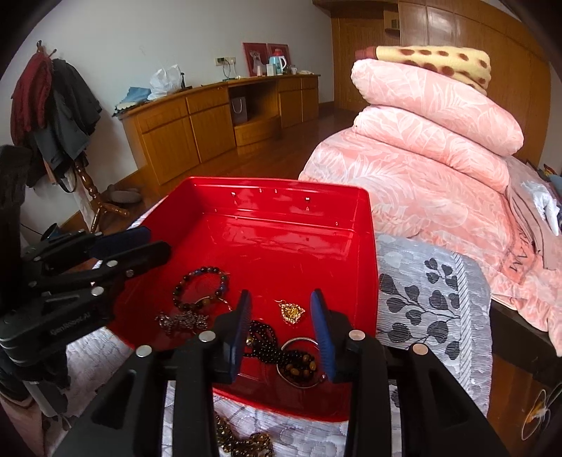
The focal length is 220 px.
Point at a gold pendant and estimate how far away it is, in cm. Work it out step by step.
Location: (292, 312)
Edge pixels: (278, 304), (300, 319)
Apparent span = √((300 - 278)² + (319 - 304)²) = 27 px
Actual span ≈ 2.6 cm
Distance from the camera = focal length · actual span / apparent span = 220 · 2.6 / 27 = 21.2 cm
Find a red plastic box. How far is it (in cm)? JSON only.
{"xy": [302, 197], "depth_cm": 26.3}
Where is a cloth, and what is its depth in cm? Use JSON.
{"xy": [429, 290], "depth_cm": 20.0}
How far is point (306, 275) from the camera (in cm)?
23.3
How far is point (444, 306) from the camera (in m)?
0.18
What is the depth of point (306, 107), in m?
2.19
